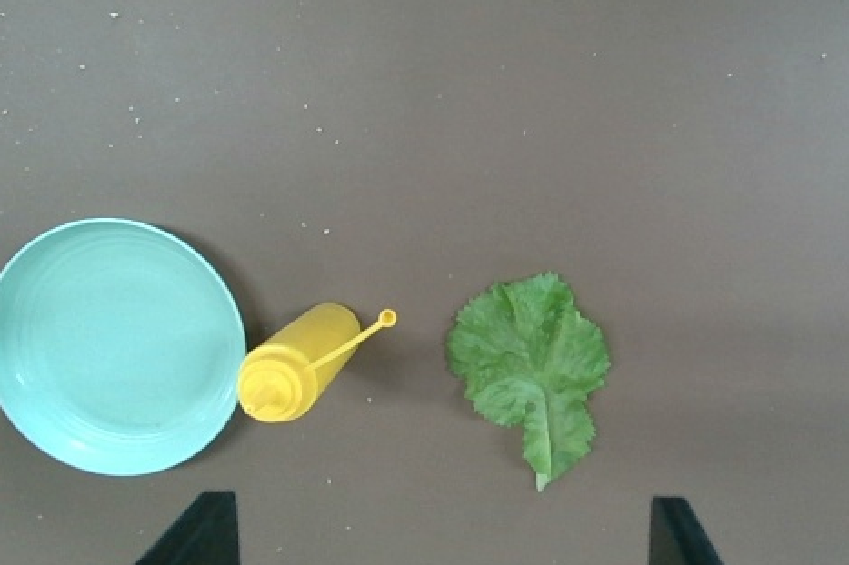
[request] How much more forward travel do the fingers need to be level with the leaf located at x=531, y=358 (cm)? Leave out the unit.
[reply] 37.4
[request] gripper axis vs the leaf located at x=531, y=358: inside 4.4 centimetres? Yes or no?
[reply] No
